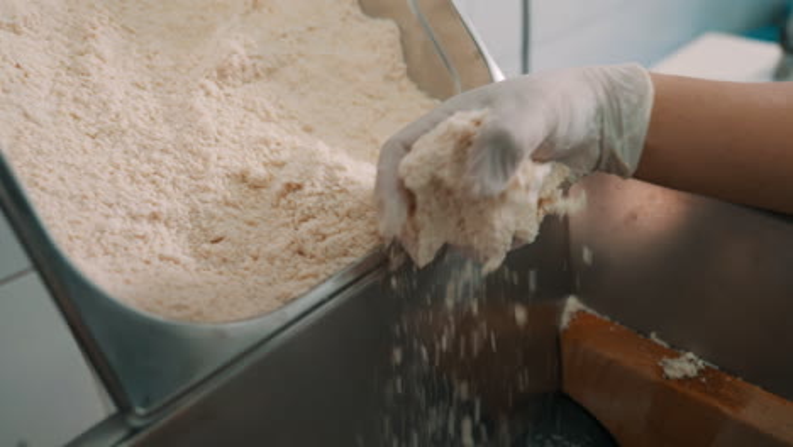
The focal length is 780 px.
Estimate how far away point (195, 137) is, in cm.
46.3
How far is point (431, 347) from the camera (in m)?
0.495
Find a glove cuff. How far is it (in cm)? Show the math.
Pixel: (624, 117)
Edges: (619, 175), (627, 65)
Size in pixels = sqrt((627 - 619)^2 + (175 - 65)^2) = 110 px
True size ≈ 7.2 cm
Depth = focal length * true size / size in pixels = 780 * 7.2 / 110 = 51.1 cm
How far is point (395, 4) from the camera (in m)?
0.572
